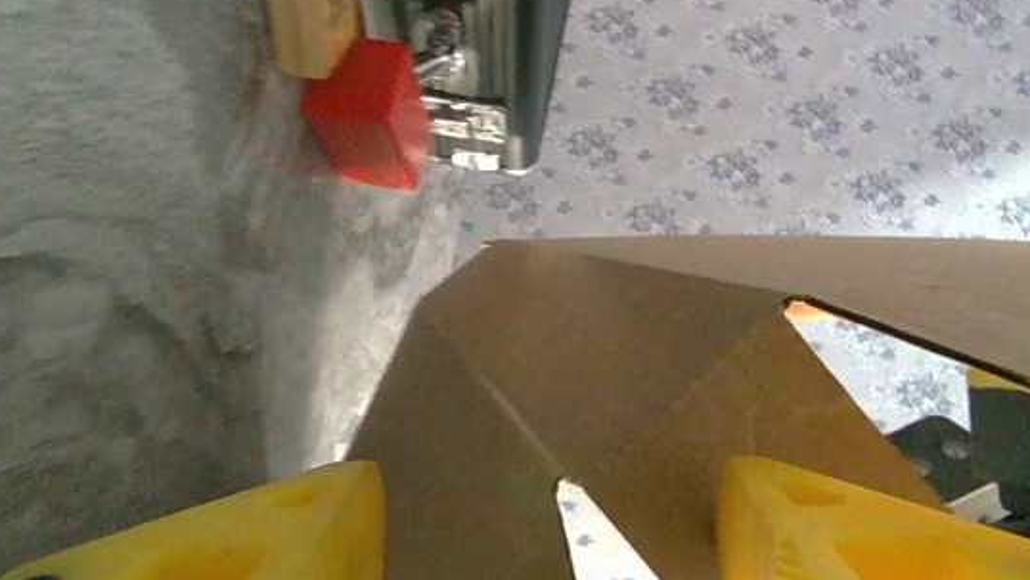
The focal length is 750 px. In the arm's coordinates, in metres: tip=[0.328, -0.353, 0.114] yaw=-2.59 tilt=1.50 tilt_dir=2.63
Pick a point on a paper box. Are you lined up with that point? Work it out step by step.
Paper box: pixel (586, 372)
Going straight down, the gripper lands at: (546, 500)
Gap right in the picture ≈ 0.013 m
Gap up in the picture ≈ -0.016 m (measured parallel to the ground, though from here the point appears above the landing spot)
Picture right, in the arm's axes = (cos(yaw), sin(yaw)) = (cos(-2.59), sin(-2.59)) = (-0.852, -0.524)
Picture up, in the arm's axes = (-sin(yaw), cos(yaw)) = (0.524, -0.852)
Move = gap right × picture right + gap up × picture up = 0.013 × (-0.852, -0.524) + (-0.016) × (0.524, -0.852) = (-0.019, 0.007) m
New position = tip + move = (0.328, -0.353) + (-0.019, 0.007) = (0.309, -0.346) m
Distance to move = √((-0.019)² + 0.007²) = 0.02025 m
Lined up (within 0.02 m)? 0.02025 ≥ 0.02, so no
